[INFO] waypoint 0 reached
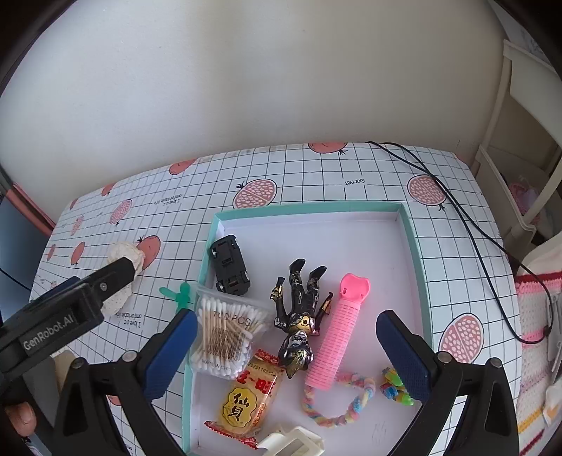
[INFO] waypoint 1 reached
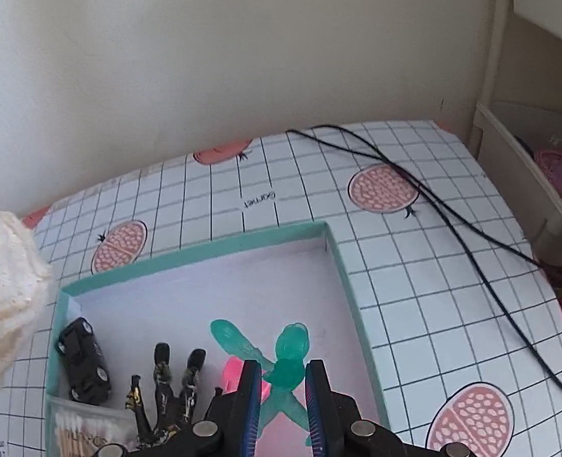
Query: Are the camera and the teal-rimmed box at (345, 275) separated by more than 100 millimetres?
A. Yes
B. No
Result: A
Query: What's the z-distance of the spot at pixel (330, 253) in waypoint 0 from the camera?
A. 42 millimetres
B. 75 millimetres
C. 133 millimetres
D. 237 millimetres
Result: D
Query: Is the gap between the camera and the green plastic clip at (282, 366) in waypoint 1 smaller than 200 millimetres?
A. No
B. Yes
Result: B
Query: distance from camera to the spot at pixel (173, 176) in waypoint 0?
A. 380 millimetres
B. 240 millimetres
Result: A
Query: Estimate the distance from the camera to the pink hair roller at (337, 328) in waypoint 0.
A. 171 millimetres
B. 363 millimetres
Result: A
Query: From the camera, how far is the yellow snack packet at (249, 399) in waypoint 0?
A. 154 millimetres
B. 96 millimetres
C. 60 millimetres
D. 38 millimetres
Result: A
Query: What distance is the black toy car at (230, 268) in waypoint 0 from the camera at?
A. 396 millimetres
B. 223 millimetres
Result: B
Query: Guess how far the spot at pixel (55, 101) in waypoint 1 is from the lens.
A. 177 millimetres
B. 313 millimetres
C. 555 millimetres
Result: B
